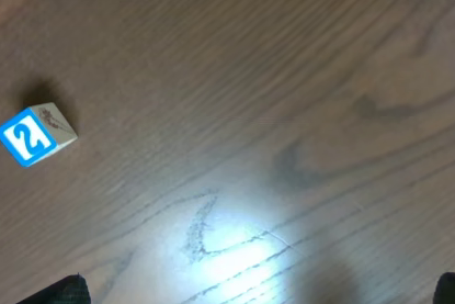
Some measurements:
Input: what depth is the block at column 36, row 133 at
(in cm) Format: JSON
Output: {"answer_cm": 22.7}
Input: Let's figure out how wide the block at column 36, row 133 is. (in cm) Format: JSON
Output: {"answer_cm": 4.0}
